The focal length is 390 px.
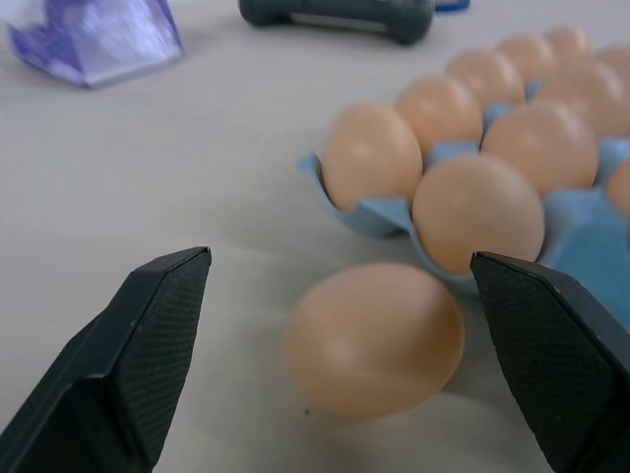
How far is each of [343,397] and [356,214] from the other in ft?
0.265

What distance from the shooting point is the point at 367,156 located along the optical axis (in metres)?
0.148

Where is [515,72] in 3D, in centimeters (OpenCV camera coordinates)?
(10.6, -8.8, 20.2)

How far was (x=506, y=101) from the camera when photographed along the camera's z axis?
19.7cm

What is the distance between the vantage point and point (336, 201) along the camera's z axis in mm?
160

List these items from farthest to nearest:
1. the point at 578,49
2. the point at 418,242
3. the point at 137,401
the point at 578,49, the point at 418,242, the point at 137,401

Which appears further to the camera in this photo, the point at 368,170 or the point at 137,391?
the point at 368,170

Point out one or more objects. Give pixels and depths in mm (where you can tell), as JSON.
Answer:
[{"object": "egg carton", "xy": [577, 231], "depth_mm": 125}, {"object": "tissue pack", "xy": [94, 34]}]

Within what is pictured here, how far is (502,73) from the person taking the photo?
199 mm

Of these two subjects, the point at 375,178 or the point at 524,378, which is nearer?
the point at 524,378

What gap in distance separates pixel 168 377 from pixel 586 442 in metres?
0.072

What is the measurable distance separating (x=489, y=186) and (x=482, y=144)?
44mm

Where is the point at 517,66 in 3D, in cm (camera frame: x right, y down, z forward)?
(11.6, -9.8, 21.8)

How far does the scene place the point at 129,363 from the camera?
59 millimetres

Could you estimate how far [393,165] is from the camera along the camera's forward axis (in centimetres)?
14.7

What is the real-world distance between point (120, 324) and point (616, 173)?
0.155 metres

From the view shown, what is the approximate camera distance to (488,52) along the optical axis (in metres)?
0.204

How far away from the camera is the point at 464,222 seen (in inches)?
4.76
